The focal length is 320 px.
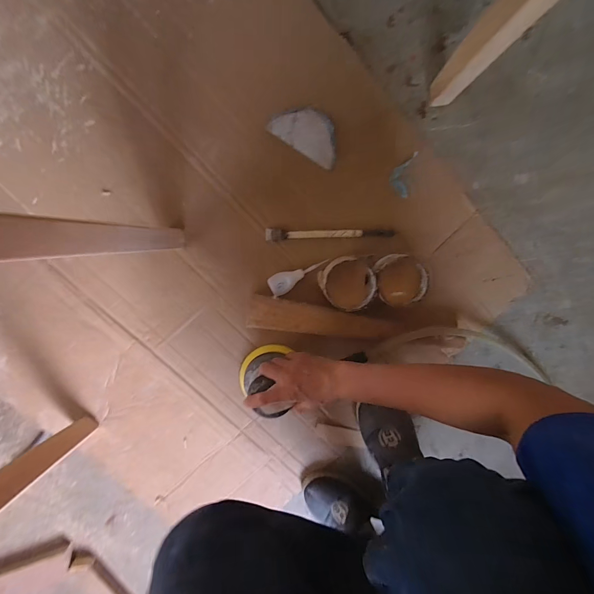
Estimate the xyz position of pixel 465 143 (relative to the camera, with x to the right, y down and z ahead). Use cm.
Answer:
(27.0, -24.6, 51.4)

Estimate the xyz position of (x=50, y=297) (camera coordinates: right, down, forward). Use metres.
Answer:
(-0.395, 0.001, 0.512)

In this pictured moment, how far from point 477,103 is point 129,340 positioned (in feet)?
2.251

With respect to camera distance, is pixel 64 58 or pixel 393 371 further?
pixel 64 58

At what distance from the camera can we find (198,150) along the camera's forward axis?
491 millimetres

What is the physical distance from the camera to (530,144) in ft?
1.675

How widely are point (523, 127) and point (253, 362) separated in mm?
581

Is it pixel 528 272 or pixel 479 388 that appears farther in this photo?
pixel 528 272

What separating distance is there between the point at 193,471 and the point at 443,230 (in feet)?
2.007

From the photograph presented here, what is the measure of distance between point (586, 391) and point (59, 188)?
970 mm

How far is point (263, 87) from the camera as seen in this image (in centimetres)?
49.2

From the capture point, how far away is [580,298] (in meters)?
0.574

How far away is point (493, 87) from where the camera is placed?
0.507 meters

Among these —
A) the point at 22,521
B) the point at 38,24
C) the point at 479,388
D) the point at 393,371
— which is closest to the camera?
the point at 479,388

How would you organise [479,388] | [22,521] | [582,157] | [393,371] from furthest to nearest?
1. [22,521]
2. [582,157]
3. [393,371]
4. [479,388]

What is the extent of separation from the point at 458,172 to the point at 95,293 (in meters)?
0.618

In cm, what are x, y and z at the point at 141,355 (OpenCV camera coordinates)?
(-26.2, 9.9, 54.0)

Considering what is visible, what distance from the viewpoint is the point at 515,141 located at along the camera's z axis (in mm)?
509

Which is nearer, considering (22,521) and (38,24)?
(38,24)

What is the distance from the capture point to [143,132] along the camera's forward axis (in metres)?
0.478

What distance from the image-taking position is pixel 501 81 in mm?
506

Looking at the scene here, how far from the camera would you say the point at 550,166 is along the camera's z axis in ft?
1.702

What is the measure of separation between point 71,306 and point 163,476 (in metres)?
0.341
